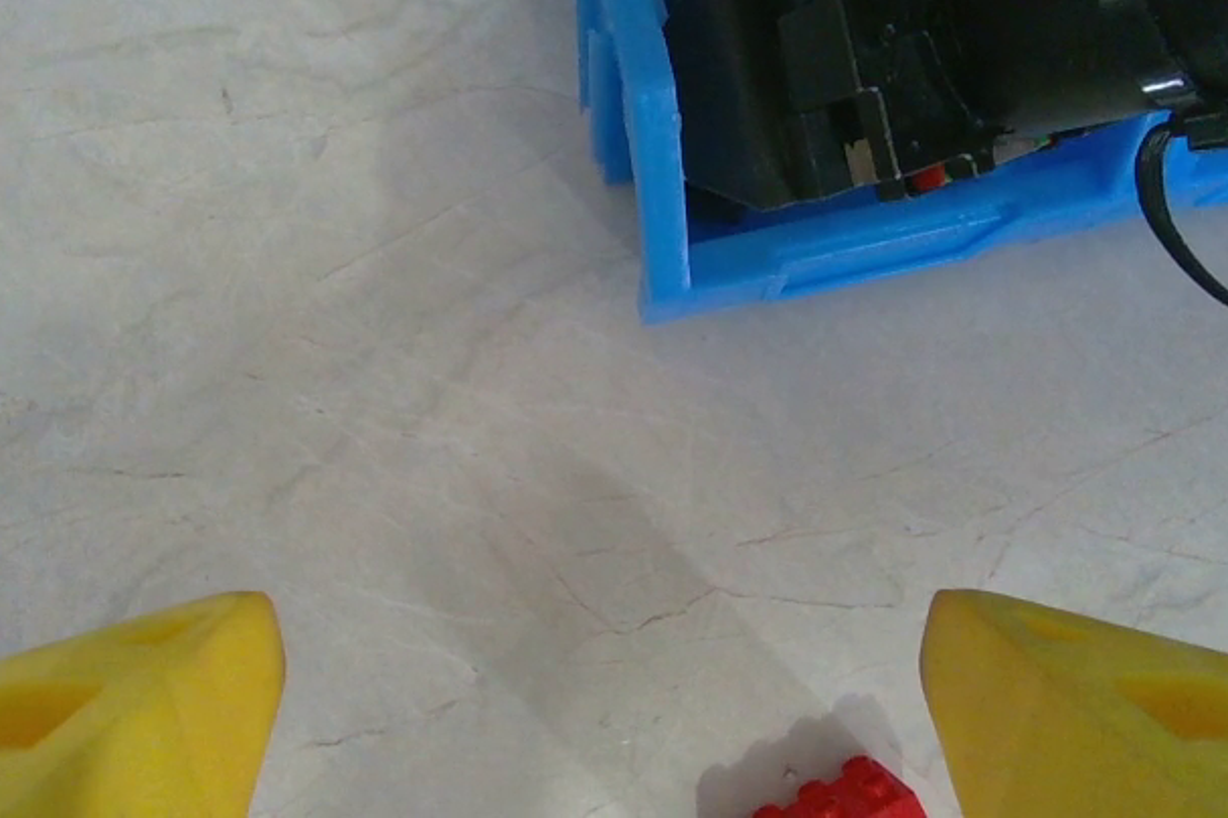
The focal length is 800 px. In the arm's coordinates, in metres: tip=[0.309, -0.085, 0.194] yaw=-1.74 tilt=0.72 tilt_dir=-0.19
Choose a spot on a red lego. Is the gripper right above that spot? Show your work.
Red lego: pixel (868, 788)
Going straight down, the gripper lands at: (585, 583)
Gap right in the image ≈ 0.082 m
Gap up in the image ≈ -0.057 m
Image right, in the arm's axes = (cos(yaw), sin(yaw)) = (cos(-1.74), sin(-1.74)) = (-0.168, -0.986)
Image up, in the arm's axes = (-sin(yaw), cos(yaw)) = (0.986, -0.168)
Move = gap right × image right + gap up × image up = 0.082 × (-0.168, -0.986) + (-0.057) × (0.986, -0.168) = (-0.070, -0.071) m
Target = tip + move = (0.309, -0.085) + (-0.070, -0.071) = (0.239, -0.156) m
Length of the move = √((-0.070)² + (-0.071)²) = 0.100 m
Lined up (within 0.02 m)? 0.100 ≥ 0.02, so no
